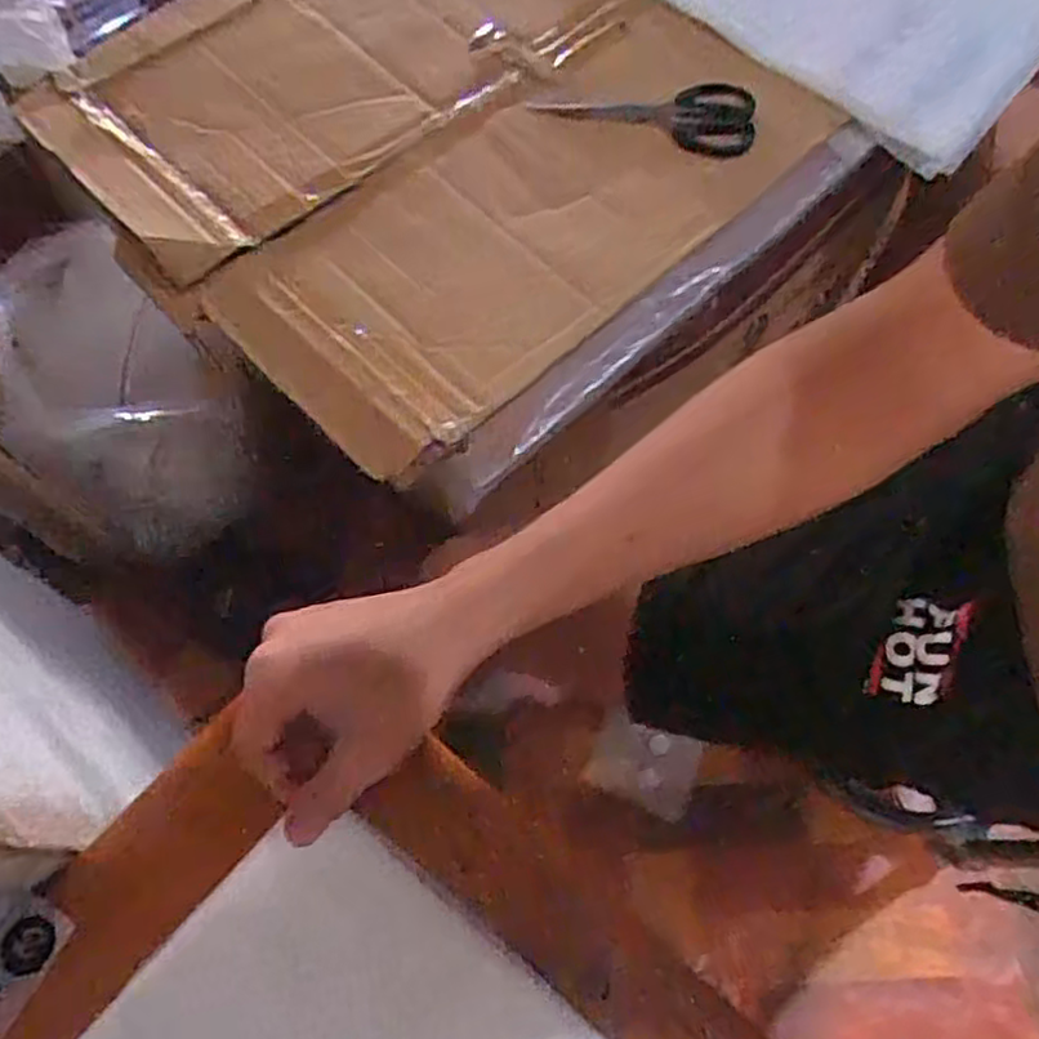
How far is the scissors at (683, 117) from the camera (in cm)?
68.9
